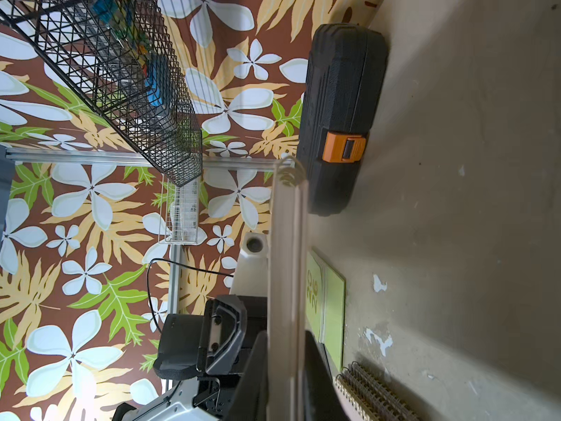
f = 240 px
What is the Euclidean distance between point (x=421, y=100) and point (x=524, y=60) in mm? 85 mm.
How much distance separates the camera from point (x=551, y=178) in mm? 129 mm.
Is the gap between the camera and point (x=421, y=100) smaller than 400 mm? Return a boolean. True
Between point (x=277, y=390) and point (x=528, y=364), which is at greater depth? Point (x=528, y=364).
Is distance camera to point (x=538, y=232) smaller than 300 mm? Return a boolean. True
